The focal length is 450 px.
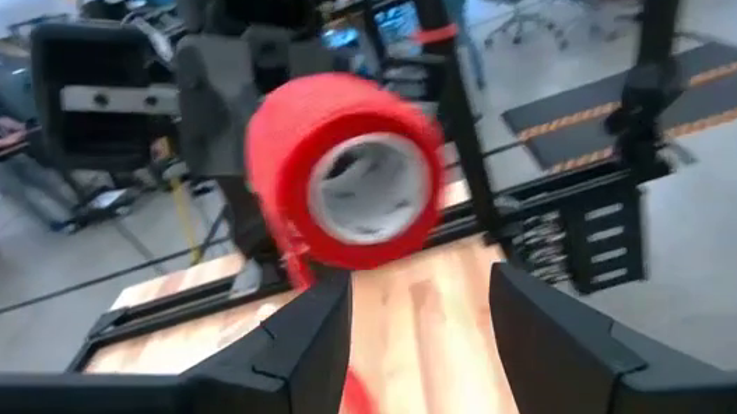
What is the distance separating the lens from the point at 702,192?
1.853 meters

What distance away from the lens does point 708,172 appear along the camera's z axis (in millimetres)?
1948

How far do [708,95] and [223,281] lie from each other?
9.251 feet

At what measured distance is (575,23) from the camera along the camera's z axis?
4.223 meters

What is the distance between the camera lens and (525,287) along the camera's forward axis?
9.1 cm

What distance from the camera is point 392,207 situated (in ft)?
0.404

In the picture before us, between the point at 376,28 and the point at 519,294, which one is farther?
the point at 376,28

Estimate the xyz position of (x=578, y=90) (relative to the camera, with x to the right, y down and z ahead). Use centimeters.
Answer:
(145.1, -80.7, 308.6)

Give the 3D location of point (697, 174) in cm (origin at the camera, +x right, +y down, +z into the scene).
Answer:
(146.9, -14.7, 196.6)

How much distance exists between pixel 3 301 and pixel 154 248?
1193 mm

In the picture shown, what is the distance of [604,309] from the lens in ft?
5.061

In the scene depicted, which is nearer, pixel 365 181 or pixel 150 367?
pixel 365 181

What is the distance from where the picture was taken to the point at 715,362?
4.107ft

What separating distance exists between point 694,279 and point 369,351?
145.6 cm

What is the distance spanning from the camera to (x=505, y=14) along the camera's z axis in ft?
14.728

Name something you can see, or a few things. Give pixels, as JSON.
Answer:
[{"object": "roll", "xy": [343, 167]}]

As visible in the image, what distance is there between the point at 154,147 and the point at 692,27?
4205 millimetres

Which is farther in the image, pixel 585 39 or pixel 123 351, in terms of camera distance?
pixel 585 39
